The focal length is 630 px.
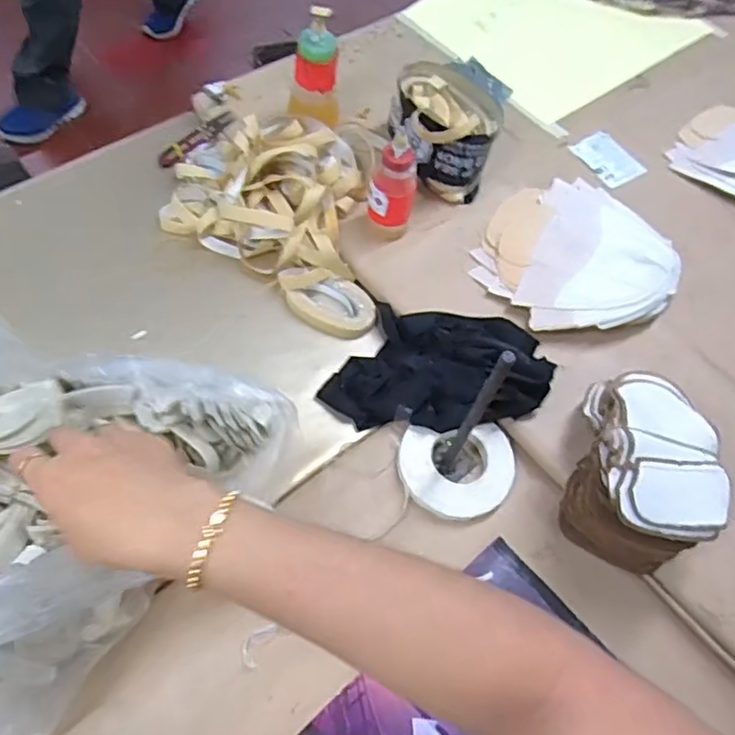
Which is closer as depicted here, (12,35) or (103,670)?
(103,670)

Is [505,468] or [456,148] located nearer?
[505,468]

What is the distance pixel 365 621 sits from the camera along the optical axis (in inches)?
12.22

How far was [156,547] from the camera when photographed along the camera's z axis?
0.311 m

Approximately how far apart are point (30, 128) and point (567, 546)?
5.785 ft

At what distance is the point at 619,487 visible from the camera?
524 mm

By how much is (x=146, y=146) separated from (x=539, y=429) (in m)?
0.604

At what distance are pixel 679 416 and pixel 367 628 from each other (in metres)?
0.398

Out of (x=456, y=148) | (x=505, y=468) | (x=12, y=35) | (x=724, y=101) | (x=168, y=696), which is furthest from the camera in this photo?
(x=12, y=35)

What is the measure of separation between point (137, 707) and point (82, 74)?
1.938 m

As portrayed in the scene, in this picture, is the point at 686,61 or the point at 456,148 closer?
the point at 456,148

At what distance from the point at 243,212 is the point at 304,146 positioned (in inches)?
4.90

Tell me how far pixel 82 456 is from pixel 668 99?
37.74 inches

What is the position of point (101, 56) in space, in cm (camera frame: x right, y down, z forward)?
(-81.4, -95.4, 192.0)

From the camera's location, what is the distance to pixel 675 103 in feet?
3.063

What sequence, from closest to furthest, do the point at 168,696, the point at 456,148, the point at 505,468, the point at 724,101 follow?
1. the point at 168,696
2. the point at 505,468
3. the point at 456,148
4. the point at 724,101

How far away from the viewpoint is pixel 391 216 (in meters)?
0.713

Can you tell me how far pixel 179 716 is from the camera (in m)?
0.515

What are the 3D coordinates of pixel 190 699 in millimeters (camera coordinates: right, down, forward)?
(-147, 276, 521)

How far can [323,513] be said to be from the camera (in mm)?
625

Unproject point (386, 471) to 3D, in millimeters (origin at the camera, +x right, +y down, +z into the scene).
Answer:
(20, 107, 644)

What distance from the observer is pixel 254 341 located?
2.325ft

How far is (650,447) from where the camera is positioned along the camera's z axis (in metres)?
0.537
